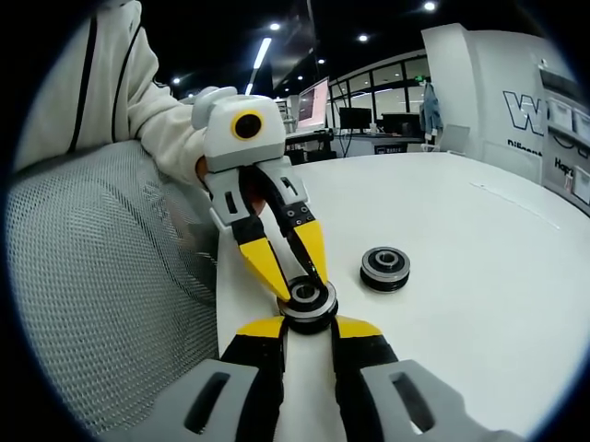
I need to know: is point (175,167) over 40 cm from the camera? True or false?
false

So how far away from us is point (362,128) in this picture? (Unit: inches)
Point (362,128) sits about 98.8 in away.

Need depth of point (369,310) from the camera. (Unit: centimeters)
I'd estimate 12.8 cm.

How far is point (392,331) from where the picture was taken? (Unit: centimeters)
Point (392,331) sits about 10.8 cm away.

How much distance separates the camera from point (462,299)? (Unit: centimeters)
I'd estimate 11.2 cm.

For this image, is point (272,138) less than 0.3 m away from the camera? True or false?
true

